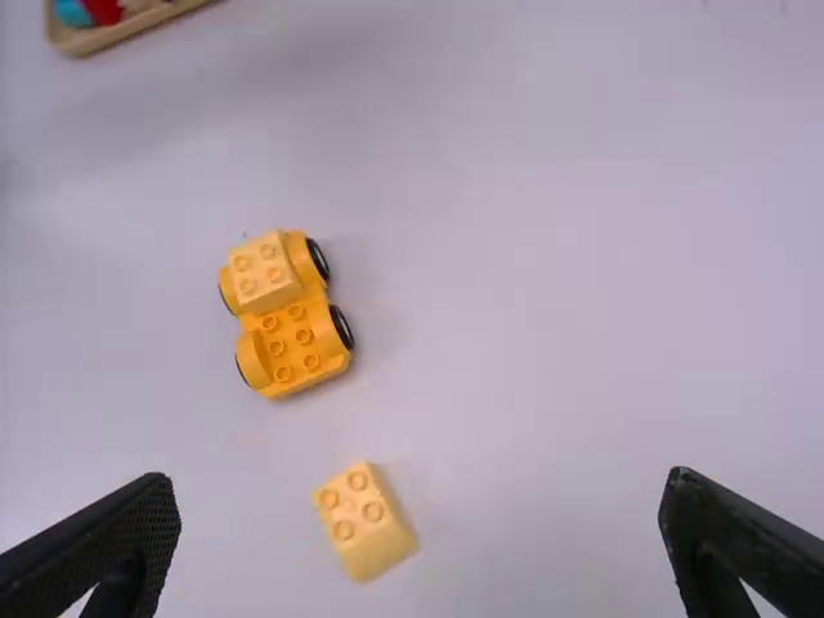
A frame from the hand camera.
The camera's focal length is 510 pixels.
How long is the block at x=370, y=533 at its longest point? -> about 4.9cm
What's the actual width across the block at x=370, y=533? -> about 3.4cm
